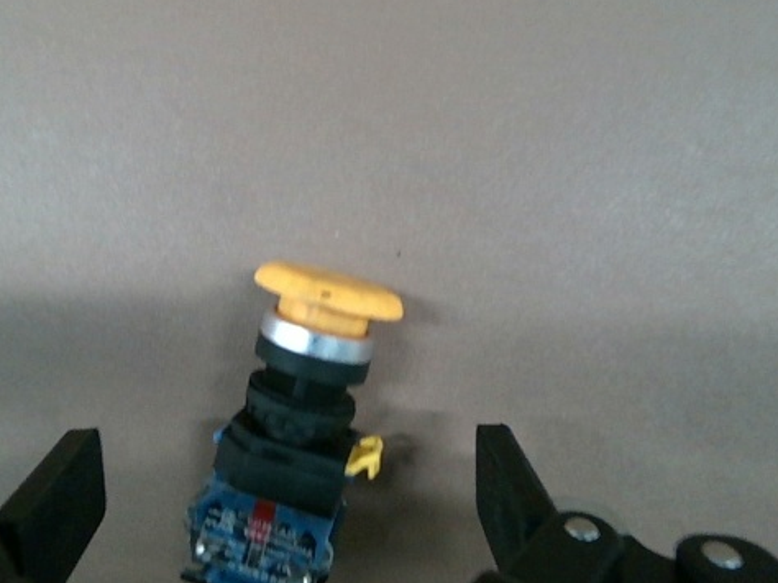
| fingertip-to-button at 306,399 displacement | 0.004 m to the right / 0.014 m up / 0.009 m back. |
